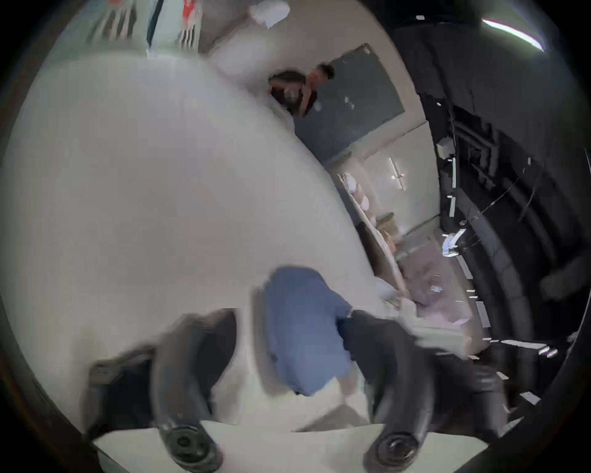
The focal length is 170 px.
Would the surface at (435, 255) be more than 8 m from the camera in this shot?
nope
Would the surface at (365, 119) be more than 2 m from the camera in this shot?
yep
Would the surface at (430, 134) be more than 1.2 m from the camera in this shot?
yep
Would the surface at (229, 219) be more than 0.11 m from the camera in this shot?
yep
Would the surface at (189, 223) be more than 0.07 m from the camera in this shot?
yep
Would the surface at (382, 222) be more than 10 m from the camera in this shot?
nope
